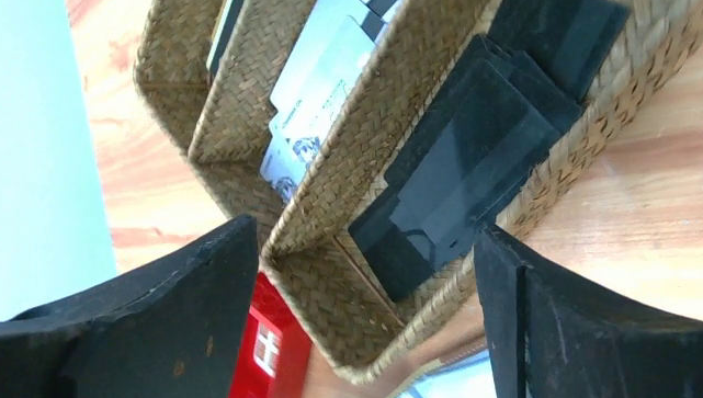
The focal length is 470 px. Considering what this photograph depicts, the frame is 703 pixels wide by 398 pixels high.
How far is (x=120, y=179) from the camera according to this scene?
50.6cm

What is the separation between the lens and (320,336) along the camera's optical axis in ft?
0.78

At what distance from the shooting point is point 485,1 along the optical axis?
21.0cm

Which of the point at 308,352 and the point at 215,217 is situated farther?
the point at 215,217

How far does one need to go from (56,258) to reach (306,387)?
1.189ft

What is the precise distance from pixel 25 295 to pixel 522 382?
58.1 cm

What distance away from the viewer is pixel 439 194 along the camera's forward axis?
24.3cm

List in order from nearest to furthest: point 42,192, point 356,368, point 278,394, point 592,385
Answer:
point 592,385, point 356,368, point 278,394, point 42,192

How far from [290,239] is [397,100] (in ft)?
0.32

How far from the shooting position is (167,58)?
328mm

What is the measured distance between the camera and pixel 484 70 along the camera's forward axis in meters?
0.21

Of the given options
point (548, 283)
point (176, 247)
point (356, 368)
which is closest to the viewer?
point (548, 283)

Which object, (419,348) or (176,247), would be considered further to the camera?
(176,247)

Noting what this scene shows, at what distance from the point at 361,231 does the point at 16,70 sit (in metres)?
0.48

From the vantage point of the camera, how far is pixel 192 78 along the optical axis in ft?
1.16

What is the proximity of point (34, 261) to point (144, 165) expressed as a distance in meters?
0.19

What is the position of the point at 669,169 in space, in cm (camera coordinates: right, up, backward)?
(12.7, 1.2, -17.8)

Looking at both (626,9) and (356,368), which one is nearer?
(626,9)

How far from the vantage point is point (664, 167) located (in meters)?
0.18

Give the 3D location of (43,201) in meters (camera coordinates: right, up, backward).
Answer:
(-0.341, -0.001, -0.544)

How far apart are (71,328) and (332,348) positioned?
0.594ft

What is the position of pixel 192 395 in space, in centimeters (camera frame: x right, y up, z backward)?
(-3.4, -4.2, -10.5)

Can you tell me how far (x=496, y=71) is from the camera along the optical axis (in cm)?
21.1
